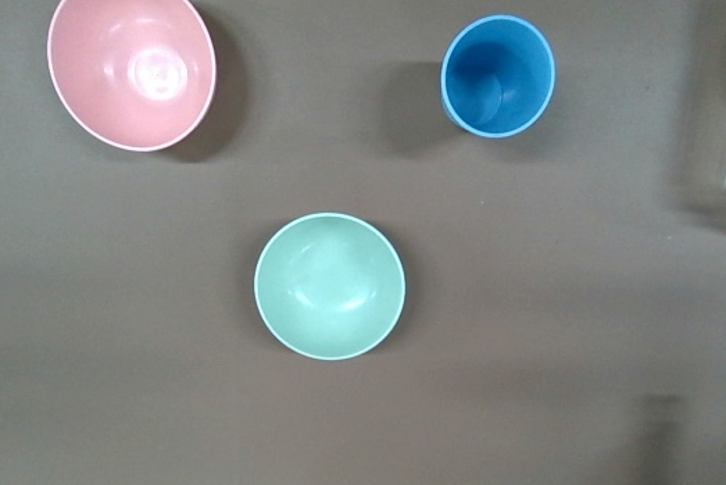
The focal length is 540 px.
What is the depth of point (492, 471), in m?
0.595
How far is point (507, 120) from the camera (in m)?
0.455
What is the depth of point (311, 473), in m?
0.594
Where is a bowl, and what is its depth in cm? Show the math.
Position in the image: (131, 57)
Edge pixels: (49, 66), (215, 66)
Size in pixels = 215 - 49 = 166 px
Actual size ≈ 13.7 cm
Depth = focal length * actual size / size in pixels = 540 * 13.7 / 166 = 44.6 cm
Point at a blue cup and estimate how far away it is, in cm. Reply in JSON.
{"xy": [499, 67], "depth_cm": 46.5}
